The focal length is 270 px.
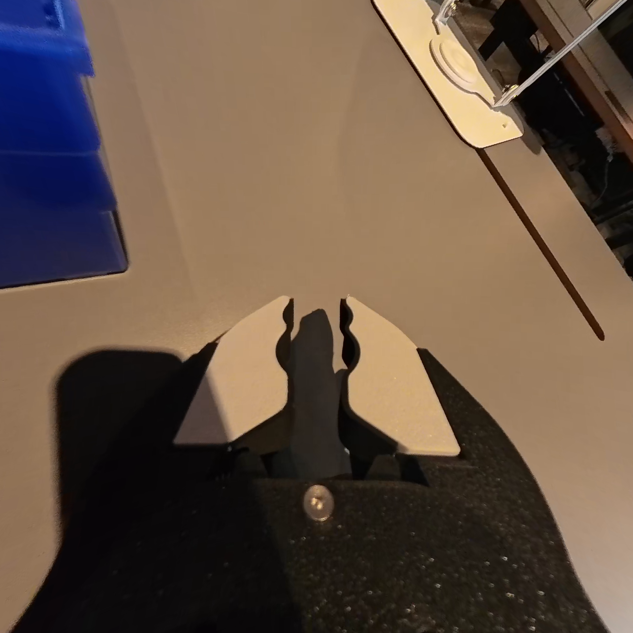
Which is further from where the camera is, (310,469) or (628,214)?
(628,214)

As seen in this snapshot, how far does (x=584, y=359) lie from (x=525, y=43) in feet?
5.323

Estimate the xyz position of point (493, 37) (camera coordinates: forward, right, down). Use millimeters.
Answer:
(1348, 900, -1415)

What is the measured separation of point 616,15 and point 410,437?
318.1 cm

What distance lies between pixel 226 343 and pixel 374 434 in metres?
0.056

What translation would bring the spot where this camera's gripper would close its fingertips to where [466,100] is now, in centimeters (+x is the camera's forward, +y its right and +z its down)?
(18.2, 18.4, -25.4)

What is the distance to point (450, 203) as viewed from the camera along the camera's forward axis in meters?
0.257

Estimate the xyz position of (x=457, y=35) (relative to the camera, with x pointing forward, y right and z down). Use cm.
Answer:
(37.1, 19.7, -39.2)

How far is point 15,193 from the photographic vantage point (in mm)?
72

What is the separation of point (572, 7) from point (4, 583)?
7.722 ft

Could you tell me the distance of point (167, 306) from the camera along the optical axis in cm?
13.4

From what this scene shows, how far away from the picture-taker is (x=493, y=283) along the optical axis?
0.813 ft

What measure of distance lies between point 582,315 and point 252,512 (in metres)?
0.397

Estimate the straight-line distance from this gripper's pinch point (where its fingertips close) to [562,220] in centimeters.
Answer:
39.4

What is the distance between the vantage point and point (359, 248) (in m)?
0.195

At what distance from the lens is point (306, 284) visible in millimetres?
169

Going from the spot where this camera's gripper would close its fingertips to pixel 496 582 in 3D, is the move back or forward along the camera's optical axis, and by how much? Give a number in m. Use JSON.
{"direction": "back", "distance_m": 0.103}

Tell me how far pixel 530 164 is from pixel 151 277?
0.468 metres

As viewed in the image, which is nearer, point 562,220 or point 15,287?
point 15,287

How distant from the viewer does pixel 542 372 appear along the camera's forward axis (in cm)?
23.8

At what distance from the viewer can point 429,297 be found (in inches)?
8.23

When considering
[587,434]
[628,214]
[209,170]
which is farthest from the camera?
[628,214]

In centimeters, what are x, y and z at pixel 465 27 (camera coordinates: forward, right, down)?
(261.7, 146.7, -284.8)

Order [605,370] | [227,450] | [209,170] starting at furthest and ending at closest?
[605,370]
[209,170]
[227,450]

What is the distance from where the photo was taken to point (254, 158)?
0.180 meters

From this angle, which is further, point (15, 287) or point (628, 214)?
point (628, 214)

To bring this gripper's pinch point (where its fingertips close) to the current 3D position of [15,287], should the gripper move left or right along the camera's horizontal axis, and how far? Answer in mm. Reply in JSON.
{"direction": "left", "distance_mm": 127}
